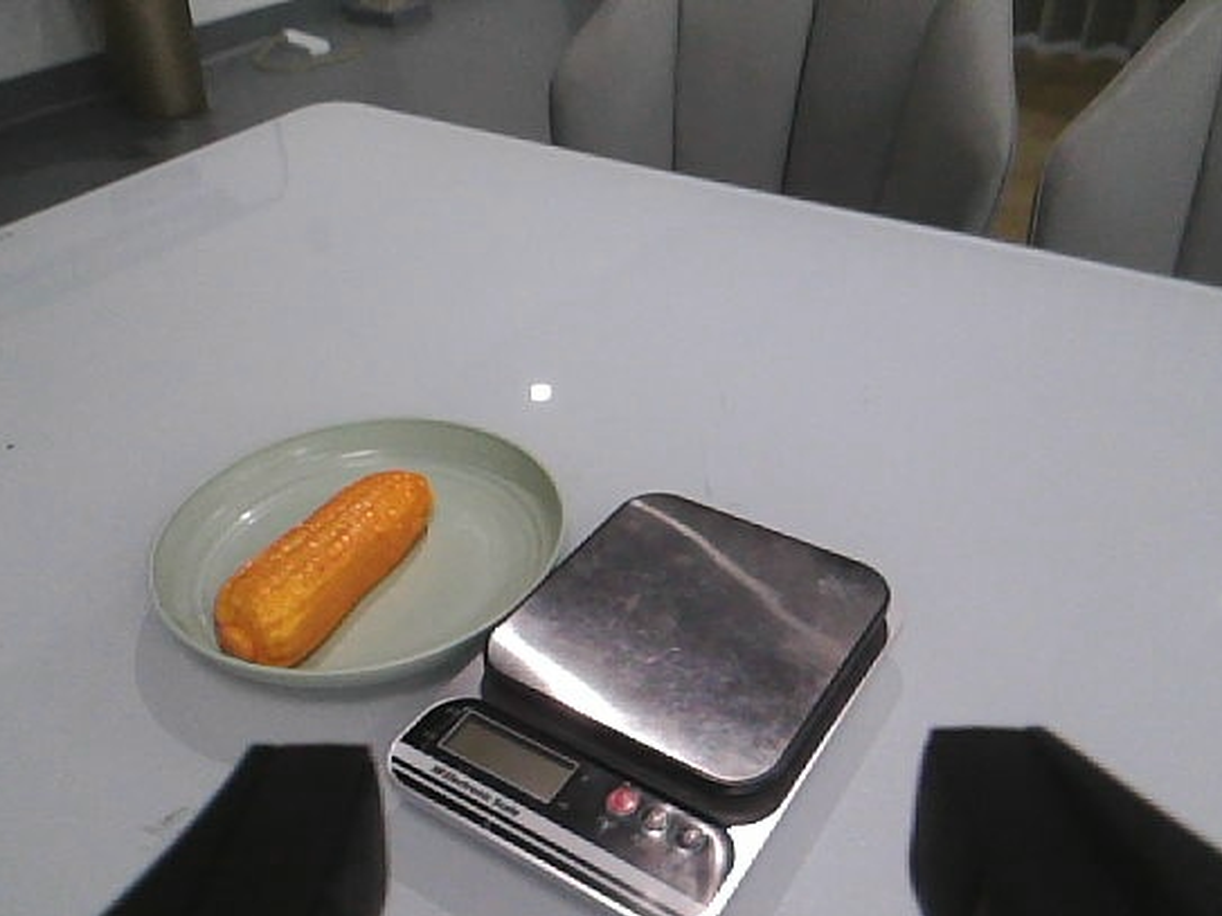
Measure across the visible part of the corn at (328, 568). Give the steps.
Real span ≈ 4.5 cm
Opposite edges: (290, 530), (360, 600)
Span in the image = sqrt((360 - 290)^2 + (600 - 530)^2) = 99 px
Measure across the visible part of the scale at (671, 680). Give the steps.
Real span ≈ 13.7 cm
Opposite edges: (520, 608), (801, 778)
Span in the image = sqrt((801 - 520)^2 + (778 - 608)^2) = 328 px
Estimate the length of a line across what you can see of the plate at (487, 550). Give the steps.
Real span ≈ 19.1 cm
Opposite edges: (152, 583), (562, 524)
Span in the image = sqrt((562 - 152)^2 + (583 - 524)^2) = 414 px
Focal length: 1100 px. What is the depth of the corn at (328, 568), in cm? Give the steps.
Depth = focal length * real span / span in the image = 1100 * 4.5 / 99 = 50.0 cm
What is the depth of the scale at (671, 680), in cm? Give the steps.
Depth = focal length * real span / span in the image = 1100 * 13.7 / 328 = 45.9 cm
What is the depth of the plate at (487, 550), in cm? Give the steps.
Depth = focal length * real span / span in the image = 1100 * 19.1 / 414 = 50.7 cm
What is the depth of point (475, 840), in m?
0.43
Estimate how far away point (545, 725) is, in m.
0.44
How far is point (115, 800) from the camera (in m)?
0.45
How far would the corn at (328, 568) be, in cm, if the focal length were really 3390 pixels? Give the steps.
Depth = focal length * real span / span in the image = 3390 * 4.5 / 99 = 154.1 cm
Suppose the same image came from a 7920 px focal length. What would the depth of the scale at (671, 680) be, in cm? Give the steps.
Depth = focal length * real span / span in the image = 7920 * 13.7 / 328 = 330.8 cm
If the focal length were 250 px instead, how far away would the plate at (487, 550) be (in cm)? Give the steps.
Depth = focal length * real span / span in the image = 250 * 19.1 / 414 = 11.5 cm
